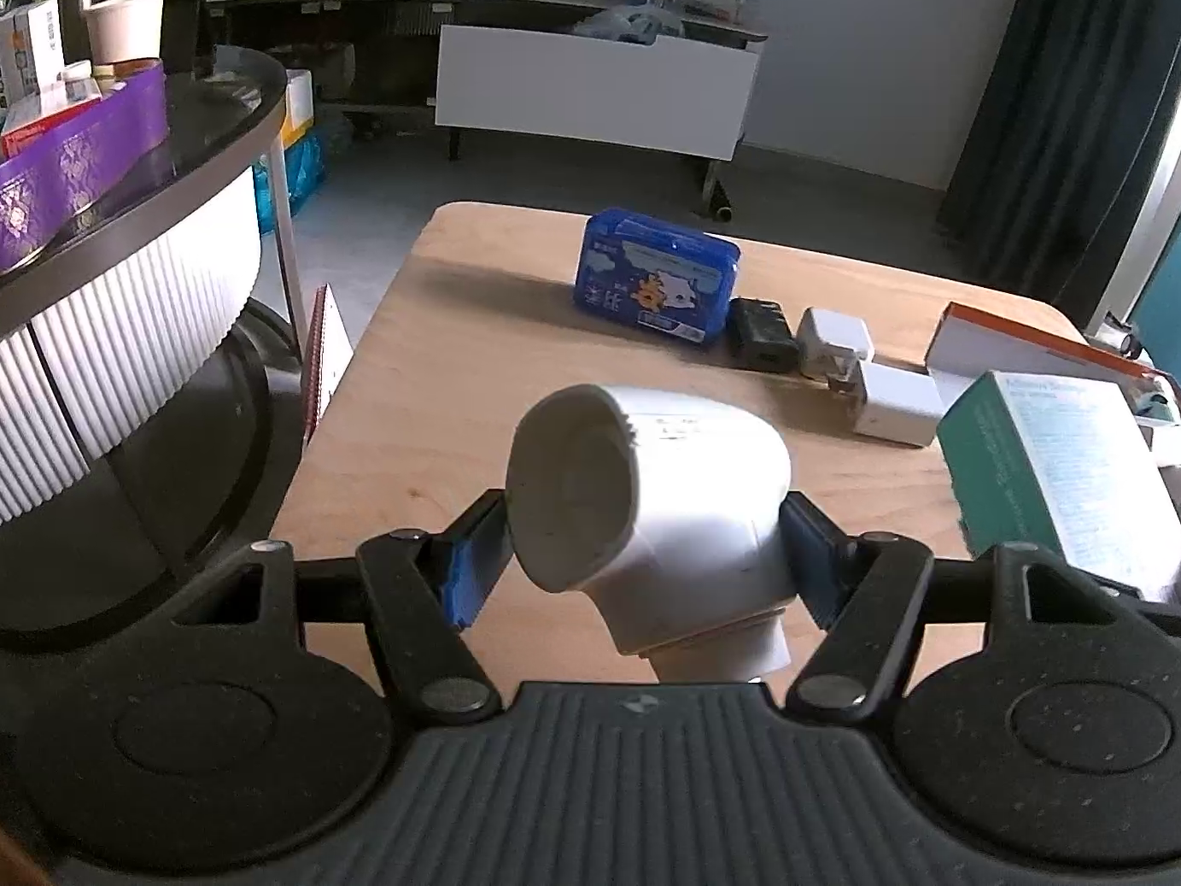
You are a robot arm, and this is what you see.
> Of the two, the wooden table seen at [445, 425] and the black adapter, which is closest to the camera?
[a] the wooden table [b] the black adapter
a
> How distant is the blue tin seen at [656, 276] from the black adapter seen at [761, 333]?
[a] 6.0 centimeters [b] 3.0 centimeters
a
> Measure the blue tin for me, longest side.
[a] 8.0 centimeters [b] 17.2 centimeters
a
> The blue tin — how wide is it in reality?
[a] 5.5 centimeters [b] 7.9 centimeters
a
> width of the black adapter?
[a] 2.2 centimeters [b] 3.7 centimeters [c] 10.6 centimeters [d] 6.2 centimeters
b
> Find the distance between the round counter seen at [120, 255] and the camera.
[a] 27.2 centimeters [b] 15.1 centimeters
a
